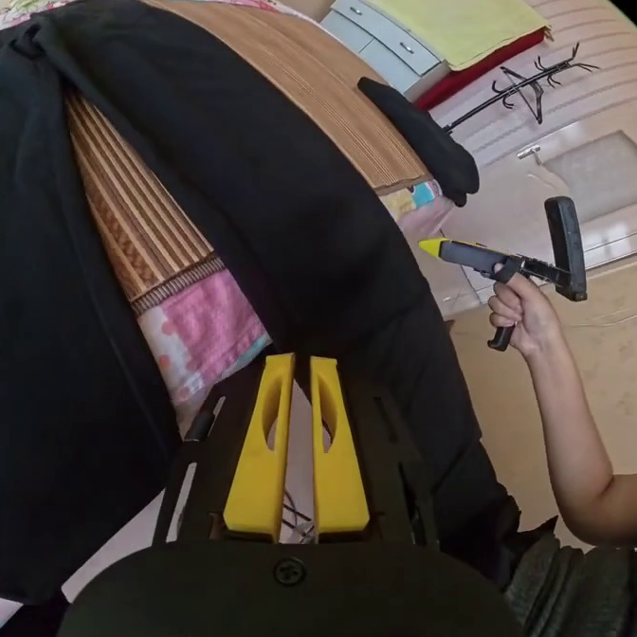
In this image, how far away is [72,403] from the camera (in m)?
0.102

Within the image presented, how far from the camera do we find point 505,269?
0.942 ft

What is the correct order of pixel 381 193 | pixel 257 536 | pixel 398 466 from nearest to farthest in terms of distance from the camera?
1. pixel 257 536
2. pixel 398 466
3. pixel 381 193

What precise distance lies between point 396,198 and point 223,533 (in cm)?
45.2

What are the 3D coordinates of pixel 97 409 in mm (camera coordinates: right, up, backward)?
(-124, -46, -111)

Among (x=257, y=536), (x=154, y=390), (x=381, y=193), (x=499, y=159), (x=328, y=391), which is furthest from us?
(x=499, y=159)

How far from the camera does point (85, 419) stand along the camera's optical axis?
4.14 inches

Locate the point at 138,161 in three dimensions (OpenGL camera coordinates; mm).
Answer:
(-137, 131, -165)

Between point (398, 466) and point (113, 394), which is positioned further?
point (113, 394)

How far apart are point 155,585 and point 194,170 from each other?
0.804 feet

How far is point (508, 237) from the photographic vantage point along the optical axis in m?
1.772

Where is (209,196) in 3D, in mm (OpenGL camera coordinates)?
(-82, 96, -187)

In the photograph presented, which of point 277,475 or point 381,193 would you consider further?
point 381,193

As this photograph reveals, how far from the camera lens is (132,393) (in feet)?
0.415

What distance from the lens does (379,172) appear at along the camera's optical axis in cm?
38.7

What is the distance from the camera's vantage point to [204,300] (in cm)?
16.9

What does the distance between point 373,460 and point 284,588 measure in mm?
45

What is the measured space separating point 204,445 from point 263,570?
44 millimetres

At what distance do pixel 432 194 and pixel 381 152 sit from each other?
170 millimetres

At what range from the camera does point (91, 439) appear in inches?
4.15

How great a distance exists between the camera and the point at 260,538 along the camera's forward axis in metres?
0.050

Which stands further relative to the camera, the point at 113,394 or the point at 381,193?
the point at 381,193

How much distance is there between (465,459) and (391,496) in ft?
0.838
